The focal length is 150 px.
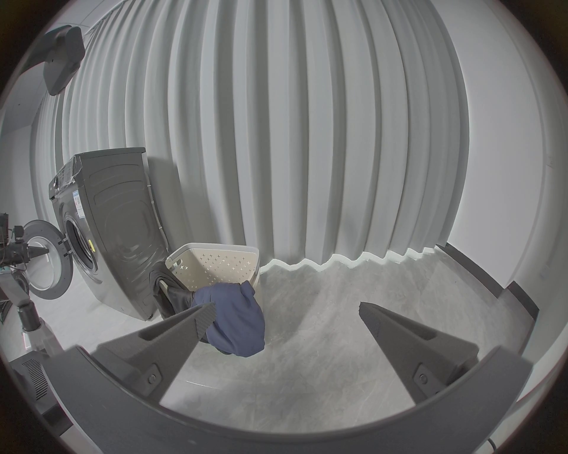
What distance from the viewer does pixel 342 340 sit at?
1.766 ft

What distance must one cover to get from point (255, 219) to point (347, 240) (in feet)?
2.042

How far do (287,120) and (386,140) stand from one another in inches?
23.00

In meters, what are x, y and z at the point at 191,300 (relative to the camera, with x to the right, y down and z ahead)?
(-0.281, 0.226, 0.399)

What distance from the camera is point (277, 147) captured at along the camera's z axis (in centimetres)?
76.7

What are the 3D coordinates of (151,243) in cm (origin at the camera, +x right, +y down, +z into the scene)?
(-72.5, 9.5, 67.7)

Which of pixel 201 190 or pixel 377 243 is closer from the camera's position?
pixel 201 190

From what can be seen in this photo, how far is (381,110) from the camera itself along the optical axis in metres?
0.660

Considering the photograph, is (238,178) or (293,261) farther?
(293,261)

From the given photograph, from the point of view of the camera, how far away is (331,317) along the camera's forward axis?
656 millimetres

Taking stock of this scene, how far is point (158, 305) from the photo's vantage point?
0.409 metres

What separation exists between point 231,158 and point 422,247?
1532 millimetres

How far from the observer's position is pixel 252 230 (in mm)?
930

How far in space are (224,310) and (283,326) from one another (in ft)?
1.254

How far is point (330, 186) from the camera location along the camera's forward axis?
2.603 feet

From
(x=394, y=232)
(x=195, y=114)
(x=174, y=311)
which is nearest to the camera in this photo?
(x=174, y=311)

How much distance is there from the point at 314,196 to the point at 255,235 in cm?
42.0

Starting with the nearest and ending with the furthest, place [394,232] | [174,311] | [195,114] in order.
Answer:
1. [174,311]
2. [195,114]
3. [394,232]

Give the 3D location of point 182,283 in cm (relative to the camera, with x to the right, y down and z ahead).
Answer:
(-40.9, 22.9, 52.8)

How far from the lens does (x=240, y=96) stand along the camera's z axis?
25.24 inches

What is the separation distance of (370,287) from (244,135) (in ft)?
3.623

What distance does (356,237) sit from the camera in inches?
37.50
